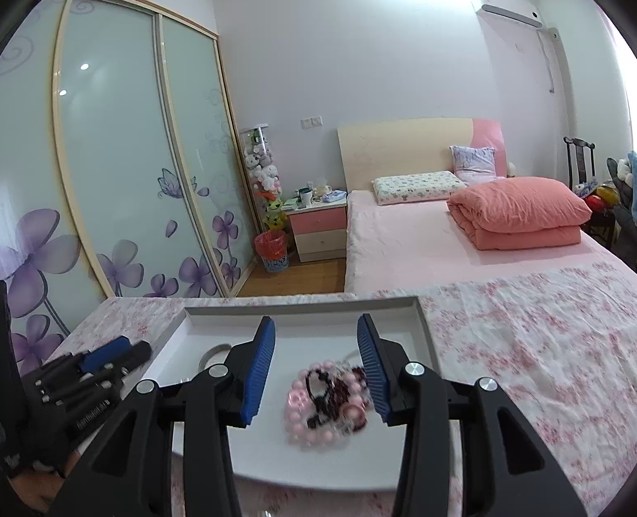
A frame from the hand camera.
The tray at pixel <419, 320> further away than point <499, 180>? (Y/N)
N

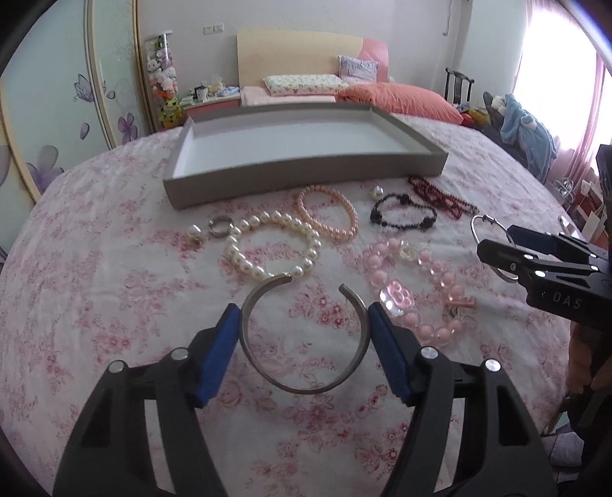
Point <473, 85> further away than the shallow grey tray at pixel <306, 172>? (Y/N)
Y

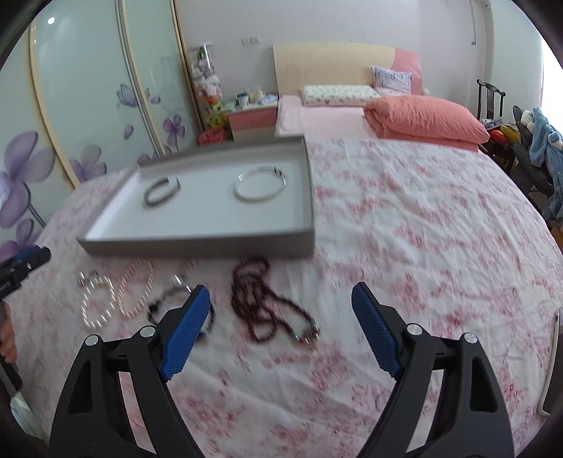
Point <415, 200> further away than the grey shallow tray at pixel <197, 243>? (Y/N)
Y

